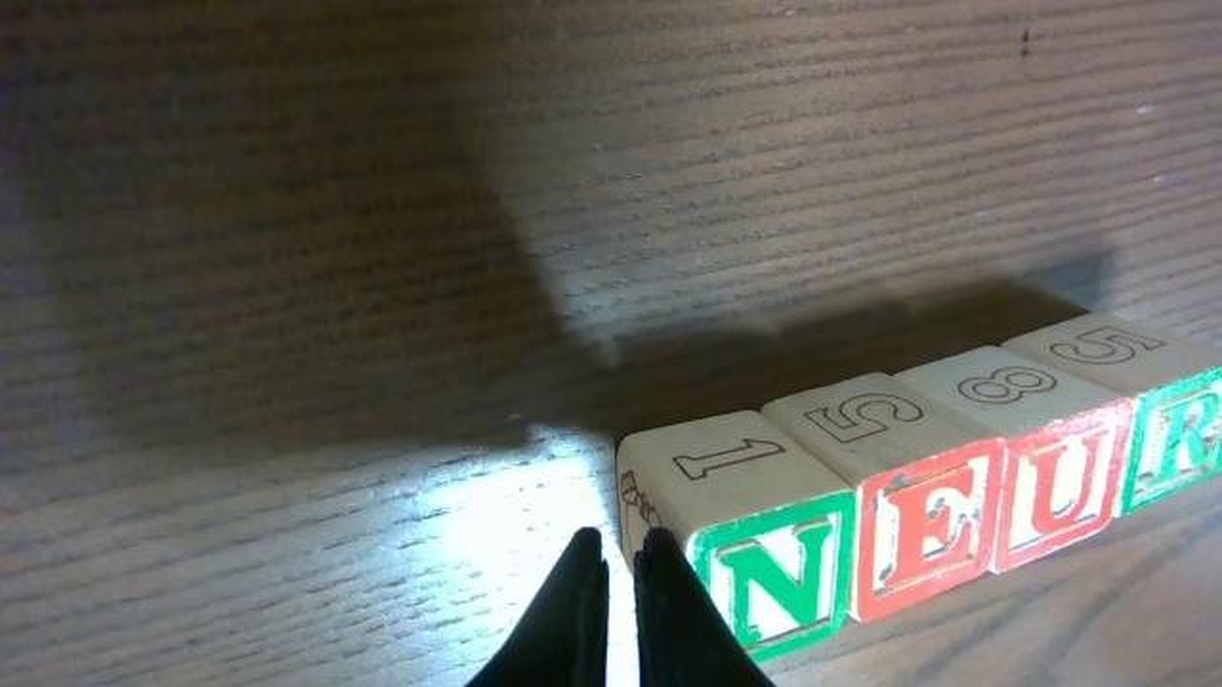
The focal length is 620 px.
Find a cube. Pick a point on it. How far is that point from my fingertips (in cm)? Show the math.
Where the fingertips would meet: at (608, 563), depth ≈ 9.5 cm
Cube: at (722, 483), depth ≈ 9.8 cm
Forward = object depth - fingertip depth = 9.8 - 9.5 = 0.3 cm
Right of the fingertips ≈ 1.8 cm
Down from the fingertips ≈ -1.2 cm
Straight-line distance = sqrt(forward^2 + right^2 + down^2) = sqrt(0.3^2 + 1.8^2 + (-1.2)^2) = 2.2 cm
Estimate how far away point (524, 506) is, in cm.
11.2
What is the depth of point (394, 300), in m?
0.09
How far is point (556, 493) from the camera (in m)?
0.11
